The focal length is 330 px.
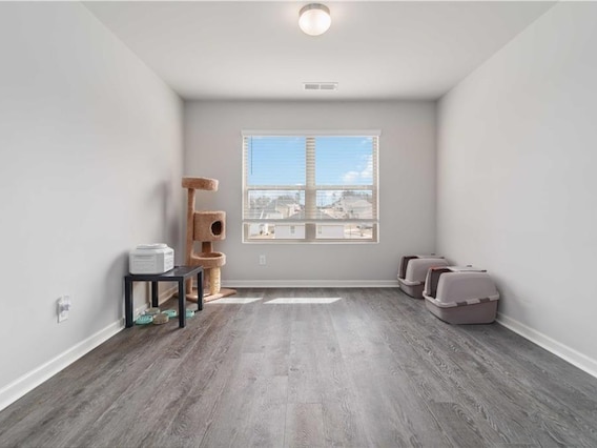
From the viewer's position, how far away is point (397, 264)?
4.27 m

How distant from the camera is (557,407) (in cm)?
161

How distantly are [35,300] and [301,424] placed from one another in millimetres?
1601

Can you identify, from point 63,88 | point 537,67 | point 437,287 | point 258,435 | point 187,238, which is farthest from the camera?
point 187,238

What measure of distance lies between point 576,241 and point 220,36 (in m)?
2.95

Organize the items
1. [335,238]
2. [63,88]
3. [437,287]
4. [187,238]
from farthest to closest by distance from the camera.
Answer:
1. [335,238]
2. [187,238]
3. [437,287]
4. [63,88]

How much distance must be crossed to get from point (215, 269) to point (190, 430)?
2.36 meters

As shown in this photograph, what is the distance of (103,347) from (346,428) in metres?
1.83

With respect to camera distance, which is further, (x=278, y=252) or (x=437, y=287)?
(x=278, y=252)

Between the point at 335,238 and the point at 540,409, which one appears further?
the point at 335,238

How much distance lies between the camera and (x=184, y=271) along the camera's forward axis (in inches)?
117

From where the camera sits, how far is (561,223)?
2.22m

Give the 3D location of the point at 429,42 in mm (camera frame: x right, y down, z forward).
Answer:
(1093, -1516, 2748)

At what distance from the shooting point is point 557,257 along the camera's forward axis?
2.25 metres

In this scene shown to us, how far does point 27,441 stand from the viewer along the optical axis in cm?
135

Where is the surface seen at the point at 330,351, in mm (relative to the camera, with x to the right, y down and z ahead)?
(222, 888, 2279)

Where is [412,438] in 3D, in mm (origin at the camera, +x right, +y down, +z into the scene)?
(480, 901, 1383)

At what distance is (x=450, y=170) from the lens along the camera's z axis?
152 inches

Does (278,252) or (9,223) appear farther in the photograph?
(278,252)

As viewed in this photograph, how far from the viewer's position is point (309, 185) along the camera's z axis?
4318 millimetres

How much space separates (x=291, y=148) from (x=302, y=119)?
0.39 metres

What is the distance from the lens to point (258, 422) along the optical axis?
1.49 meters

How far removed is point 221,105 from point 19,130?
2.72m
